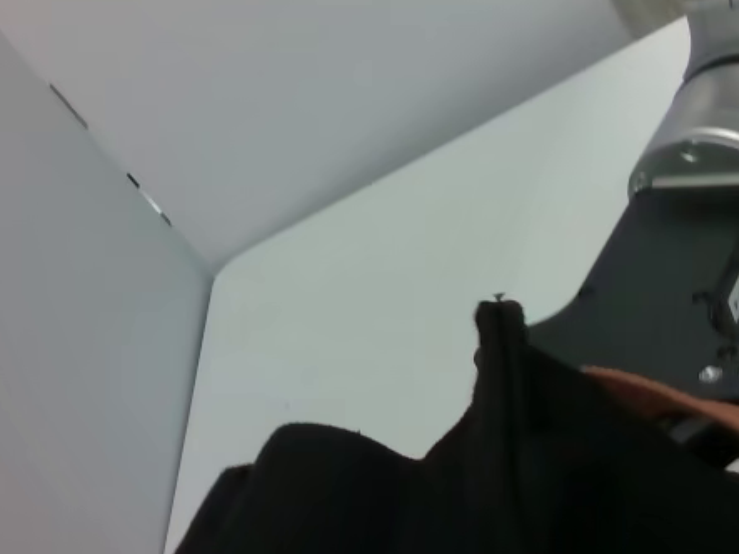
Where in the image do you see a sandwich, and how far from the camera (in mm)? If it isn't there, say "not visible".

not visible

What's the distance from my viewpoint to the walls at pixel (x=199, y=272) in mm? A rough figure will do. If it isn't there, say "not visible".

904

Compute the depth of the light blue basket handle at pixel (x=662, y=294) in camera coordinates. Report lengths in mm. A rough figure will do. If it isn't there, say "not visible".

not visible

Q: distance between point (x=125, y=232) and point (x=434, y=64) in mm? A rough figure will do.

283

